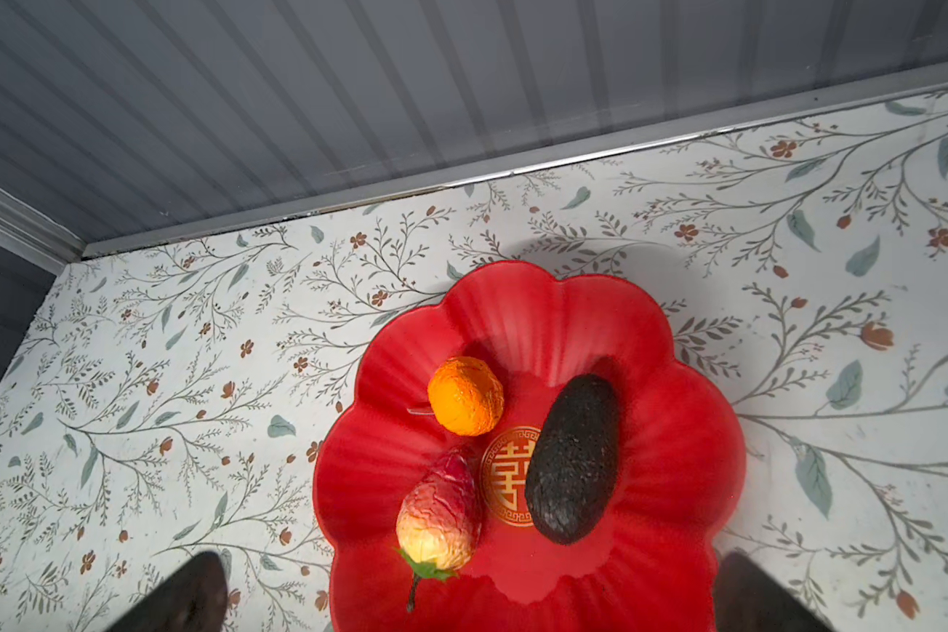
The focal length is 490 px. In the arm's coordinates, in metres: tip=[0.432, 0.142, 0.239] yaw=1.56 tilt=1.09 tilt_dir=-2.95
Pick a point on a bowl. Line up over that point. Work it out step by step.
Bowl: at (557, 628)
Going straight down, the gripper lands at: (606, 620)
Error right in the image ~ -0.028 m
Error up in the image ~ -0.002 m
Image right, in the arm's axes = (cos(yaw), sin(yaw)) = (cos(1.56), sin(1.56)) = (0.011, 1.000)
Image up, in the arm's axes = (-sin(yaw), cos(yaw)) = (-1.000, 0.011)
Move = error right * image right + error up * image up = -0.028 * (0.011, 1.000) + (-0.002) * (-1.000, 0.011) = (0.002, -0.028) m
Target = tip + move = (0.432, 0.142) + (0.002, -0.028) = (0.434, 0.114) m
Distance to move = sqrt(0.002**2 + (-0.028)**2) = 0.028 m
Lined up already (within 0.02 m)? 0.028 >= 0.02, so no
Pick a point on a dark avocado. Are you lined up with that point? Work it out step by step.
Dark avocado: at (571, 477)
Going straight down, the gripper lands at: (606, 620)
Error right in the image ~ -0.005 m
Error up in the image ~ 0.061 m
Image right, in the arm's axes = (cos(yaw), sin(yaw)) = (cos(1.56), sin(1.56)) = (0.011, 1.000)
Image up, in the arm's axes = (-sin(yaw), cos(yaw)) = (-1.000, 0.011)
Move = error right * image right + error up * image up = -0.005 * (0.011, 1.000) + 0.061 * (-1.000, 0.011) = (-0.061, -0.004) m
Target = tip + move = (0.432, 0.142) + (-0.061, -0.004) = (0.371, 0.138) m
Distance to move = sqrt((-0.061)**2 + (-0.004)**2) = 0.061 m
Lined up (within 0.02 m)? 0.061 >= 0.02, so no
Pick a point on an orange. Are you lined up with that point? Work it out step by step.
Orange: at (464, 398)
Going straight down, the gripper lands at: (606, 620)
Error right in the image ~ -0.067 m
Error up in the image ~ 0.115 m
Image right, in the arm's axes = (cos(yaw), sin(yaw)) = (cos(1.56), sin(1.56)) = (0.011, 1.000)
Image up, in the arm's axes = (-sin(yaw), cos(yaw)) = (-1.000, 0.011)
Move = error right * image right + error up * image up = -0.067 * (0.011, 1.000) + 0.115 * (-1.000, 0.011) = (-0.116, -0.066) m
Target = tip + move = (0.432, 0.142) + (-0.116, -0.066) = (0.316, 0.076) m
Distance to move = sqrt((-0.116)**2 + (-0.066)**2) = 0.133 m
Lined up (within 0.02 m)? 0.133 >= 0.02, so no
